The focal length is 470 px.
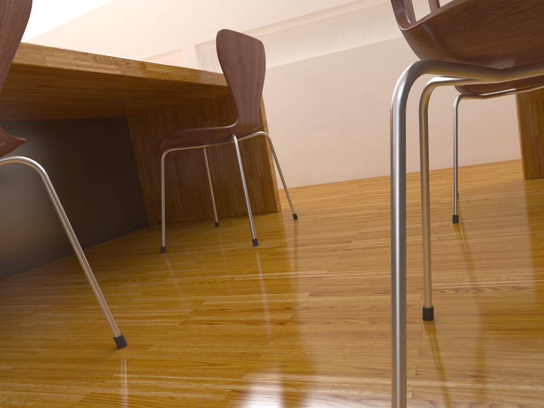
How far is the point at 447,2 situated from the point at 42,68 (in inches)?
99.2

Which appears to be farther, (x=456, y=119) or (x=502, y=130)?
(x=502, y=130)

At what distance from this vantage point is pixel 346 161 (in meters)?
2.97

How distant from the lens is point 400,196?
0.37 m

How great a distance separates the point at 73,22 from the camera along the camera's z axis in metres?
3.53

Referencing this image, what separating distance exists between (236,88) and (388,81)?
152 cm

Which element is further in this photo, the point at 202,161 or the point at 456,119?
the point at 202,161

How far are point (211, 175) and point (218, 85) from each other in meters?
0.60

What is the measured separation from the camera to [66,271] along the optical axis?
1.62 metres

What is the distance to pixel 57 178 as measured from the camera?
193 centimetres

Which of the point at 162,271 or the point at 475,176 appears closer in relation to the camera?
the point at 162,271

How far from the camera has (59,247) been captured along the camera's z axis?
190cm

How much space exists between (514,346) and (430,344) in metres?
0.11

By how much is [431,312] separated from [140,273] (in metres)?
0.92

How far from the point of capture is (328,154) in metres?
3.01

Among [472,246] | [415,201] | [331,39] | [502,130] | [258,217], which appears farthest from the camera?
[331,39]

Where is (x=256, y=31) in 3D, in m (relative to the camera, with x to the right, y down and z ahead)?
(-0.10, -1.14, 3.11)

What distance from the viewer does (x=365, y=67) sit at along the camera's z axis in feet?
9.28

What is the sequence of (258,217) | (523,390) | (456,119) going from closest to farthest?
1. (523,390)
2. (456,119)
3. (258,217)

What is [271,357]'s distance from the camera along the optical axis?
2.34 ft

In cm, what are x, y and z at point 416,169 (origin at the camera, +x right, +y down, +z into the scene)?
(87, -21, 283)

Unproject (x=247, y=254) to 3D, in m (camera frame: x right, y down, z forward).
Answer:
(-0.07, 0.15, 1.42)

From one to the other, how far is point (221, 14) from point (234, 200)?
4.94 ft
